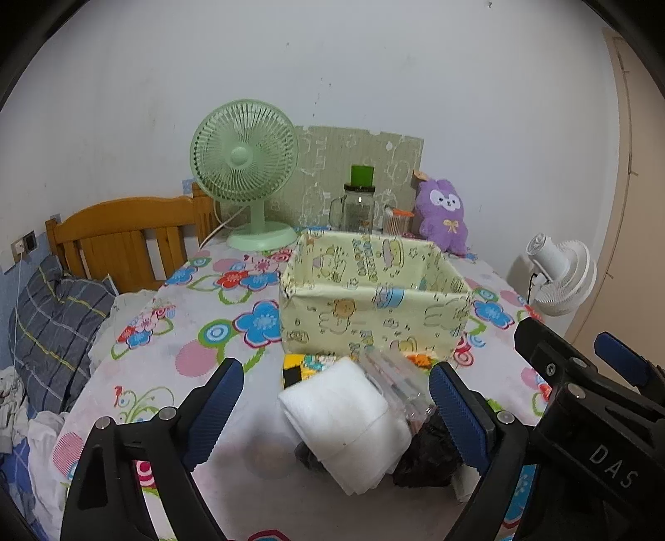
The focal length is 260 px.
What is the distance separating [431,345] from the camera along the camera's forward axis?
10.39 inches

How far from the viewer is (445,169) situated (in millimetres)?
631

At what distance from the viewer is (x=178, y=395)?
21.7cm

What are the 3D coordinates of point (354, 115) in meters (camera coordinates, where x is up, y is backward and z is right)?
(0.457, -0.555, 0.050)

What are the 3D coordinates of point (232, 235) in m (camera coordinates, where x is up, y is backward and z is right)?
(0.132, -0.568, -0.245)

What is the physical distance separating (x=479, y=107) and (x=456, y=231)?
1.363 feet

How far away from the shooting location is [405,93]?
517mm

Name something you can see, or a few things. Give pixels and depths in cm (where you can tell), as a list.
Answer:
- clear plastic bag (395,379)
- purple plush rabbit (443,217): 57.7 cm
- yellow fabric box (374,308): 23.9 cm
- crumpled black bag (428,454): 14.6 cm
- yellow packet (304,366): 24.2 cm
- white rolled cloth (345,420): 15.8 cm

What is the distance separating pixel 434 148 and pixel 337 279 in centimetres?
51.7

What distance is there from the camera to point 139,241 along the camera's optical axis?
0.657 m

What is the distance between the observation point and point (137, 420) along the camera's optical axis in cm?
17.6

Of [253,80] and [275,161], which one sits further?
[253,80]

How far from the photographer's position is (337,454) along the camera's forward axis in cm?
14.4

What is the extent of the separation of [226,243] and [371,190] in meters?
0.362

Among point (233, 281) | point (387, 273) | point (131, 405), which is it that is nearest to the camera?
point (131, 405)

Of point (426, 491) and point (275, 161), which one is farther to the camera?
point (275, 161)

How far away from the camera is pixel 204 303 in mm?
361

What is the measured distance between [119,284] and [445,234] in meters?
1.104
